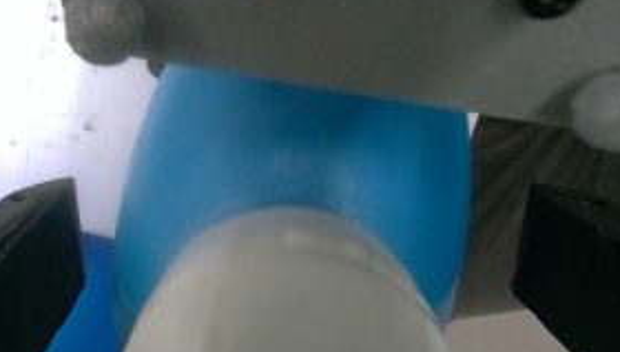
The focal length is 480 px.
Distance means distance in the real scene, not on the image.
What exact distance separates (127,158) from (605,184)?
16.05 inches

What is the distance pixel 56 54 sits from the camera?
308 millimetres

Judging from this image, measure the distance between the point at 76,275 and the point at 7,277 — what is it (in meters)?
0.026

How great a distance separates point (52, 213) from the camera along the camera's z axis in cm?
8.3

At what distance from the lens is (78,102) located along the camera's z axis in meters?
0.317

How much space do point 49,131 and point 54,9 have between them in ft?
0.275

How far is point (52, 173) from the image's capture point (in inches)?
12.96

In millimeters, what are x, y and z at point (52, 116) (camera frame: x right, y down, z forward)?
(-182, -42, 318)

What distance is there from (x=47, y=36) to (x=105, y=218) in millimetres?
134

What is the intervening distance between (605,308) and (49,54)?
0.335m

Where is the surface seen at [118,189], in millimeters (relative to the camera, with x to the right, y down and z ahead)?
(-140, 10, 335)

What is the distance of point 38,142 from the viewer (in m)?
0.322

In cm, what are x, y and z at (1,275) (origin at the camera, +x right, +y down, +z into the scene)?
(-4.6, 1.5, 6.7)

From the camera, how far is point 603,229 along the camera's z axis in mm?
80

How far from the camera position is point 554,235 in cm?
9.0

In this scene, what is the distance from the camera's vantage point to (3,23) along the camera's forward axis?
0.300m

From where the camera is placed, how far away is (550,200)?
0.296ft
